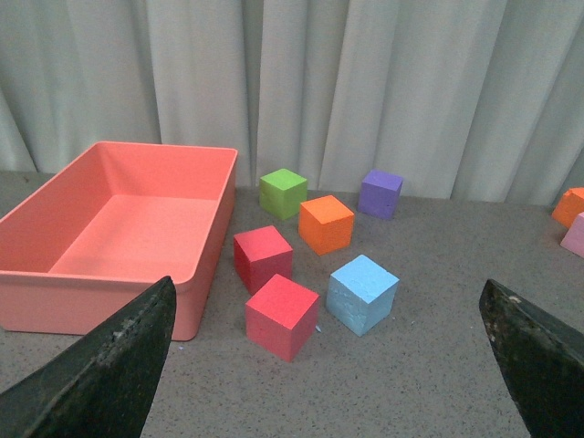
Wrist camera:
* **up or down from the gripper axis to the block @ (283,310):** down
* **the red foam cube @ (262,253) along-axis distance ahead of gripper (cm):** 30.0
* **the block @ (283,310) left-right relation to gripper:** left
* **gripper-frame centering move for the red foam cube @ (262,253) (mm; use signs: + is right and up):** (-46, -193)
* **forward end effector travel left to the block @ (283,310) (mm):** 208
